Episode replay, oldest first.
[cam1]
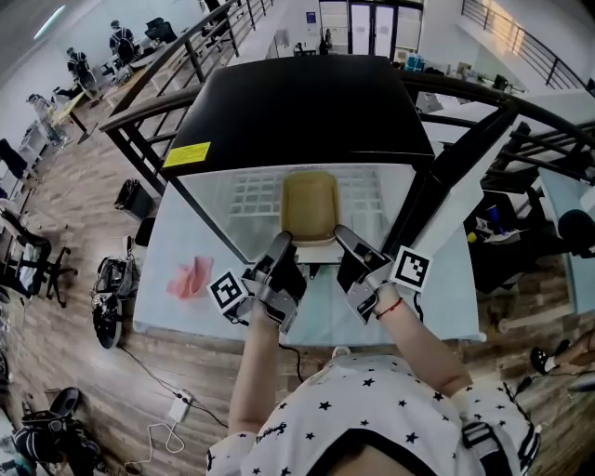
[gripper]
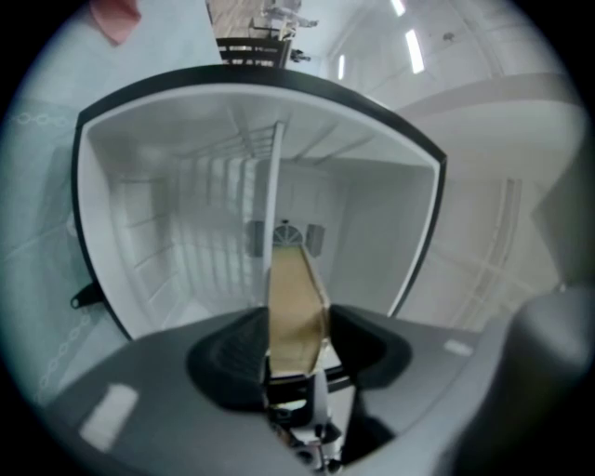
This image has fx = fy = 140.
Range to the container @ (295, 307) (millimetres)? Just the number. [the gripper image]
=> 95
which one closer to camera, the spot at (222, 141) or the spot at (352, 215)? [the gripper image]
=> spot at (222, 141)
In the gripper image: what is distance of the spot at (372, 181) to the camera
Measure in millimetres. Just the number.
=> 223
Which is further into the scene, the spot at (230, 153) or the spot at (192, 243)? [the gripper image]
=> spot at (192, 243)
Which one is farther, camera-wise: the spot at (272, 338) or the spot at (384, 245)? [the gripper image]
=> spot at (384, 245)
